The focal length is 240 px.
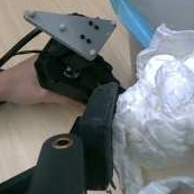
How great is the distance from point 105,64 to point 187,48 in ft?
0.67

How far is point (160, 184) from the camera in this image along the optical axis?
0.257 feet

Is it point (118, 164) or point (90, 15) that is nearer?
point (118, 164)

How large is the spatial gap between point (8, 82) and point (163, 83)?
0.876 feet

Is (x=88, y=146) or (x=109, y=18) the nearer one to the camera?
(x=88, y=146)

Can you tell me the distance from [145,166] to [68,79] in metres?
0.20

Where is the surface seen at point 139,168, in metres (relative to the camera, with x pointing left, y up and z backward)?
(-0.015, -0.025, -0.085)

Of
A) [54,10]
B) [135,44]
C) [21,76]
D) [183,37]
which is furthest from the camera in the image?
[54,10]

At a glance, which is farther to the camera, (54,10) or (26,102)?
(54,10)

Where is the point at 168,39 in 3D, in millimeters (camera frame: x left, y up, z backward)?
(-32, 26, -105)

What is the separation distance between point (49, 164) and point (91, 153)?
0.02 metres

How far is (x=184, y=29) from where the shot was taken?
0.17 metres

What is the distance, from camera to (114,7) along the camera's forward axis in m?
0.23

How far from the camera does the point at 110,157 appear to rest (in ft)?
0.26

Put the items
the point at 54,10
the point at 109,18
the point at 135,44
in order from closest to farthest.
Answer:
the point at 135,44 < the point at 109,18 < the point at 54,10

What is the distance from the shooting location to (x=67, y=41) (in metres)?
0.23

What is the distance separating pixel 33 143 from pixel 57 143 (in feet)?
0.94

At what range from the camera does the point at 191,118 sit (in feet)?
0.25

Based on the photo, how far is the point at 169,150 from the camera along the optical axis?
0.08m

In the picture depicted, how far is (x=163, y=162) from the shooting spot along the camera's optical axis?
3.21 inches

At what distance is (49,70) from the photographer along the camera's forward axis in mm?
269

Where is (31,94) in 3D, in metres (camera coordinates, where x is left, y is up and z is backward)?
(0.077, 0.003, -0.310)

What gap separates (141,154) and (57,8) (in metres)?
0.45
